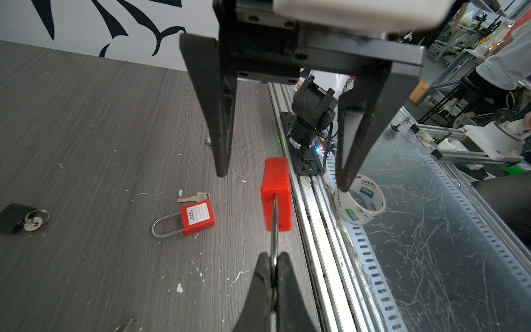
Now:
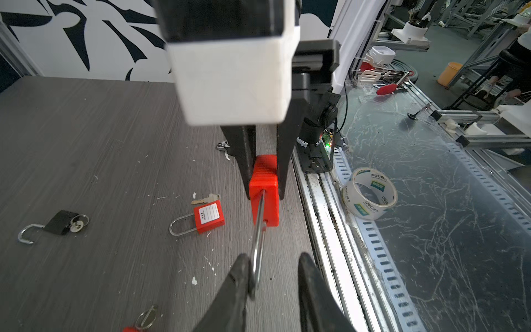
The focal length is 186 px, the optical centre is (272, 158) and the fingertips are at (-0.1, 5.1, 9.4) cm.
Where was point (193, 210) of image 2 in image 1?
[180, 209]
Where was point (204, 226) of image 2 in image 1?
[192, 227]
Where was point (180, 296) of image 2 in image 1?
[163, 306]
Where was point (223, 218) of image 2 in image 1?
[213, 219]
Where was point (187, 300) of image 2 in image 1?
[170, 310]
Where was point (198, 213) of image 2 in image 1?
[186, 213]
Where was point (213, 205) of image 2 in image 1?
[203, 205]
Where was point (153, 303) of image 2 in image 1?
[131, 315]
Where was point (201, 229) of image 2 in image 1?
[188, 230]
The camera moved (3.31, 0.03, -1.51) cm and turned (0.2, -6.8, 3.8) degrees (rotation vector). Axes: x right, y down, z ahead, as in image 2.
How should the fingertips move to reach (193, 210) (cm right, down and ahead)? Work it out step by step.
Same point in image 1: (180, 209)
Lens distortion: small
Without the rotation = (180, 209) rotated by (-0.2, 6.8, -3.8) degrees = (209, 212)
Shift in x = 209 − 193 = 16 px
Pixels from centre = 209 − 272 = -63 px
Depth = (focal length × move right − pixels from centre × move ahead) ÷ shift = (186 × 3.31 − (-63) × (-1.51)) ÷ 16 = (615.66 − 95.13) ÷ 16 = 520.53 ÷ 16 = 32.5 cm
Right of the camera ≈ -13.9 cm
Down from the camera ≈ 8.6 cm
Offset = (right, down, depth) − fingertips = (-13.9, 8.6, 32.5) − (-0.1, 5.1, 9.4) = (-13.8, 3.5, 23.1) cm
Between the fingers? no
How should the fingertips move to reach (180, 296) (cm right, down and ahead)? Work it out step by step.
Same point in image 1: (163, 306)
Lens distortion: small
Without the rotation = (163, 306) rotated by (-0.2, 6.8, -3.8) degrees = (200, 305)
Shift in x = 200 − 180 = 20 px
Pixels from centre = 200 − 272 = -72 px
Depth = (focal length × move right − pixels from centre × move ahead) ÷ shift = (186 × 3.31 − (-72) × (-1.51)) ÷ 20 = (615.66 − 108.72) ÷ 20 = 506.94 ÷ 20 = 25.3 cm
Right of the camera ≈ -12.6 cm
Down from the camera ≈ 17.6 cm
Offset = (right, down, depth) − fingertips = (-12.6, 17.6, 25.3) − (-0.1, 5.1, 9.4) = (-12.5, 12.5, 15.9) cm
Between the fingers? no
